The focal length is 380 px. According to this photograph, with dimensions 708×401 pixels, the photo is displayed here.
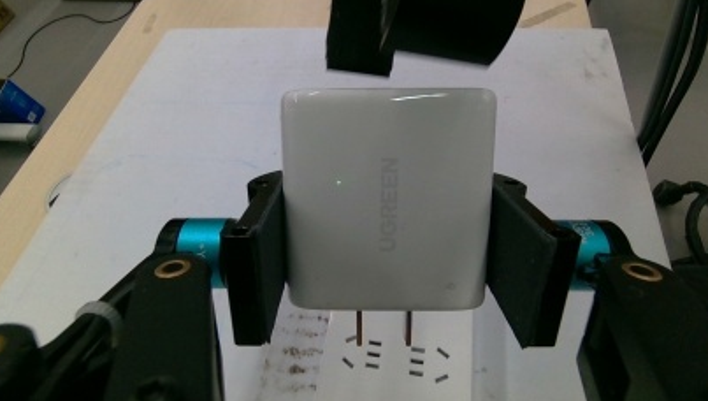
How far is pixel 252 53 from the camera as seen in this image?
1.382 ft

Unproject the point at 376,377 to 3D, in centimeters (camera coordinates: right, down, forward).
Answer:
(1.3, 10.0, 21.7)

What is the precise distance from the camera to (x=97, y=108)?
41.2cm

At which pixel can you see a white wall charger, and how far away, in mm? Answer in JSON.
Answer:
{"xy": [389, 197], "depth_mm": 86}

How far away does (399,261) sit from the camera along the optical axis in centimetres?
8.9

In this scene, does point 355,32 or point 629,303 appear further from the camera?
point 355,32

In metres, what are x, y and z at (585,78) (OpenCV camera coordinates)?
(0.214, -0.113, 0.352)

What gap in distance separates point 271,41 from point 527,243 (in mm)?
421

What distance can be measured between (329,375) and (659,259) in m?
0.233

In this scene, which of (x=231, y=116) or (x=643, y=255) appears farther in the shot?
(x=231, y=116)

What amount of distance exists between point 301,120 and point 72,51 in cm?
230.5

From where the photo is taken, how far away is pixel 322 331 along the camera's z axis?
26.1 centimetres

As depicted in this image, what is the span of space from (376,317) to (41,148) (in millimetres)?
393

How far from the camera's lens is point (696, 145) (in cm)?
109.8

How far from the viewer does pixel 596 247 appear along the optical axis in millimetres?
79

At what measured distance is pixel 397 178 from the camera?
0.279 ft

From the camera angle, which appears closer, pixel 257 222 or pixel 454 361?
pixel 257 222

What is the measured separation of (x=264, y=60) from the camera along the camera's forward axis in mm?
413
